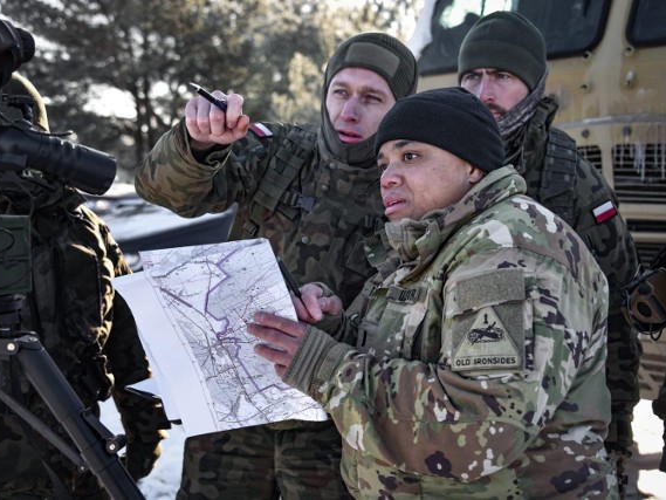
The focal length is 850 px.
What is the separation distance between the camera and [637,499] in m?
4.21

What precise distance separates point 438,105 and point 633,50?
9.22 feet

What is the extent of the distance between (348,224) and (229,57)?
22.0 m

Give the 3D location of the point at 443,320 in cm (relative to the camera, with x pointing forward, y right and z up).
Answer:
(163, 21, -13)

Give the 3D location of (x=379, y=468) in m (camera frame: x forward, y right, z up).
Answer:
(1.68, 0.09, -0.43)

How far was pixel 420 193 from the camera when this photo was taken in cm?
178

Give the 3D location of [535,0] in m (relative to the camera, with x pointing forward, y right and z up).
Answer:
(4.62, 1.10, 1.35)

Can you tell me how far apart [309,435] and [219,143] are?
86 centimetres

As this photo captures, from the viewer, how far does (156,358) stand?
180cm

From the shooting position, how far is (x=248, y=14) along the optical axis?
953 inches

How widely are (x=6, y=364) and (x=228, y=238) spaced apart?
0.87 metres

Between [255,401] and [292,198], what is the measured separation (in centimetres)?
90

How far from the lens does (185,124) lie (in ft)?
7.56

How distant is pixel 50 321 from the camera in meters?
2.66

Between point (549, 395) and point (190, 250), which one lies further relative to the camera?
point (190, 250)

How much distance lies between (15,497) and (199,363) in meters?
1.16

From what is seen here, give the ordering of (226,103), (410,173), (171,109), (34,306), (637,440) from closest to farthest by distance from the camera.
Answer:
1. (410,173)
2. (226,103)
3. (34,306)
4. (637,440)
5. (171,109)

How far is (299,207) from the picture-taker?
260 cm

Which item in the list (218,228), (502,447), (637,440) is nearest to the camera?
(502,447)

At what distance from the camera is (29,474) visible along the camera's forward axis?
8.45 ft

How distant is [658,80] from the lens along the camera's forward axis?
160 inches

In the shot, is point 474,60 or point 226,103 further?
point 474,60

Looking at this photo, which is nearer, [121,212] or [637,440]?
[637,440]
